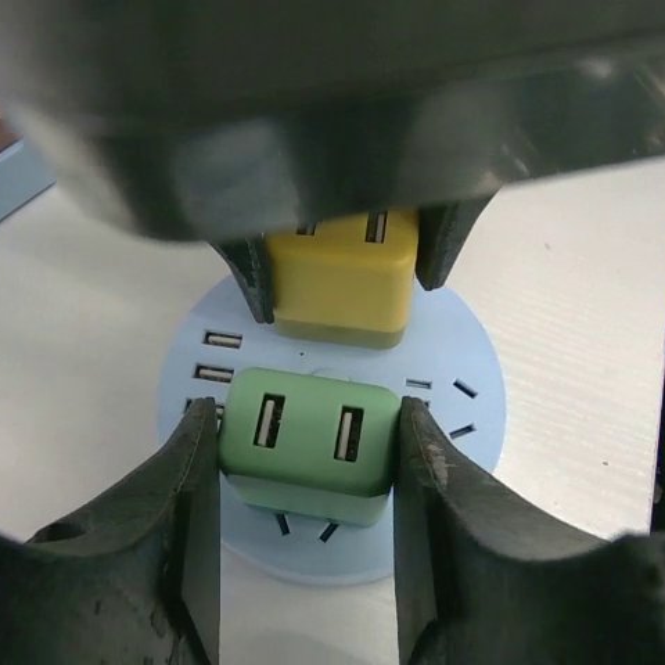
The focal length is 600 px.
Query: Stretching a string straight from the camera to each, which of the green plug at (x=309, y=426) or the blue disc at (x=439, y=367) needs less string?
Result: The green plug.
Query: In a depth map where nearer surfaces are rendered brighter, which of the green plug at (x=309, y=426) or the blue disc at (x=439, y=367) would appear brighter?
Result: The green plug.
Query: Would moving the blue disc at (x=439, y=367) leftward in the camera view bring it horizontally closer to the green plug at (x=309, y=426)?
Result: Yes.
